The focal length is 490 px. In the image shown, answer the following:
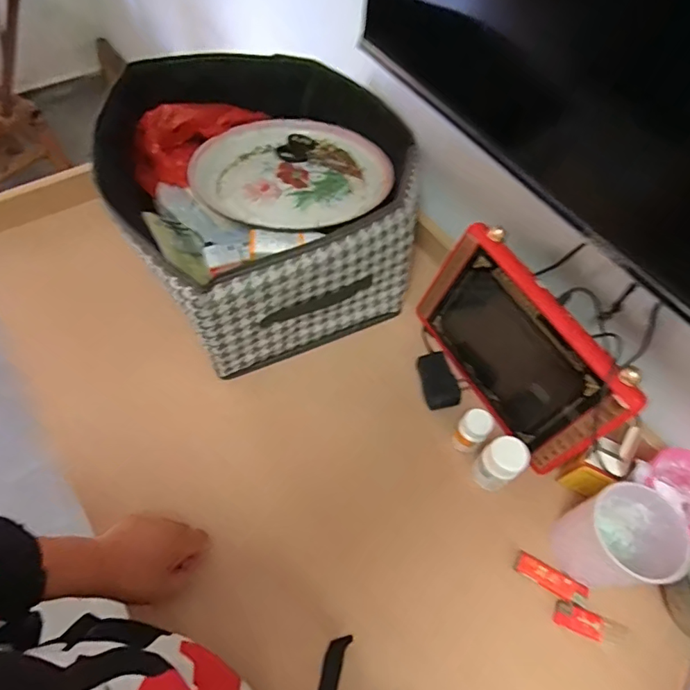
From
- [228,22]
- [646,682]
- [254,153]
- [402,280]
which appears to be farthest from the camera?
[228,22]

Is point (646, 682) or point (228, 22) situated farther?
point (228, 22)

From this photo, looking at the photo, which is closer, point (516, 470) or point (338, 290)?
point (516, 470)

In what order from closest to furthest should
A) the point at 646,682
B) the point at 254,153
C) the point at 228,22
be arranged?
the point at 646,682, the point at 254,153, the point at 228,22

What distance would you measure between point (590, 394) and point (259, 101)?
636 millimetres

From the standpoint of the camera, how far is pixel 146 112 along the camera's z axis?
0.664 m

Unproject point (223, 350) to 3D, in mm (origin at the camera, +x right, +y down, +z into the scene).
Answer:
(-144, 7, 576)

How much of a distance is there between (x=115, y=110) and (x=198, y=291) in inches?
12.33

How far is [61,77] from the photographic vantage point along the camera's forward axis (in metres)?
2.012

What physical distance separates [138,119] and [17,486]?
57.17 inches

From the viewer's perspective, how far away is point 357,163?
780 millimetres

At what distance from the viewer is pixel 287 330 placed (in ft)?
2.029

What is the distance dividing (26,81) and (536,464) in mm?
2290

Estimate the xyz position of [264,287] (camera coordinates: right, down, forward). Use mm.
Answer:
(-87, -63, 526)

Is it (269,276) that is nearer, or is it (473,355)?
(269,276)

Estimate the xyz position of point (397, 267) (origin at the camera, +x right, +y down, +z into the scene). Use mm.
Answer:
(69, -102, 643)

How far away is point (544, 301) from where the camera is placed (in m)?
0.541

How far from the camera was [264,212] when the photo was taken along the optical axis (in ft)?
2.277

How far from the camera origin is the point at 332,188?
730 millimetres

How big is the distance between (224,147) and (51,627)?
64.9cm

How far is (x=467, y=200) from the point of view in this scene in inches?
31.79

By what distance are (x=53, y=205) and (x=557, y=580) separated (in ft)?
2.823

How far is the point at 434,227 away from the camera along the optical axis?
2.394ft
